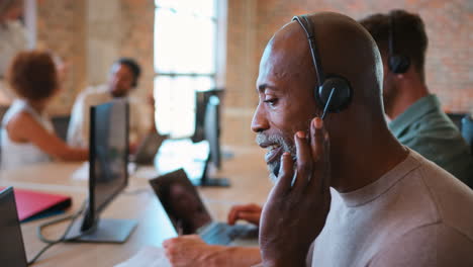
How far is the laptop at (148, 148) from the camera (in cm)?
296.1
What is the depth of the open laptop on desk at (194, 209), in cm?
159.1
